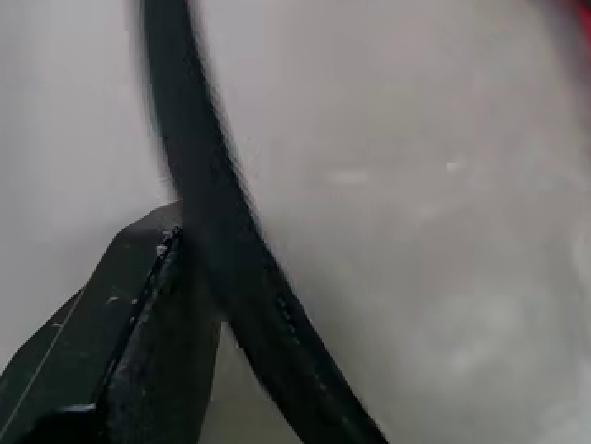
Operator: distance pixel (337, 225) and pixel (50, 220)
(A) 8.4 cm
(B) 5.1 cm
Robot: B
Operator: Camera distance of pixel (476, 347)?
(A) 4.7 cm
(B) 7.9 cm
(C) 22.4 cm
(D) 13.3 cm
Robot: D
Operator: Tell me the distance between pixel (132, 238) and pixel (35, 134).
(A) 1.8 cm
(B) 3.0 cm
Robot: B
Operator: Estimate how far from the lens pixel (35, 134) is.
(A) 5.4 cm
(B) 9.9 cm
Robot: B
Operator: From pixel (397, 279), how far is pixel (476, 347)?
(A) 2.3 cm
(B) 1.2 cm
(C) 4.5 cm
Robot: A
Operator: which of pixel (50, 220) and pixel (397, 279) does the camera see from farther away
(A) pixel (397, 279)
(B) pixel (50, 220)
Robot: A
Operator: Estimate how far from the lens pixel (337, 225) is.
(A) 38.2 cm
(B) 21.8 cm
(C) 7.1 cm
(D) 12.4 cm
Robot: D
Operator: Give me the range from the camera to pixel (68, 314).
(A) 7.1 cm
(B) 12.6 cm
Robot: A
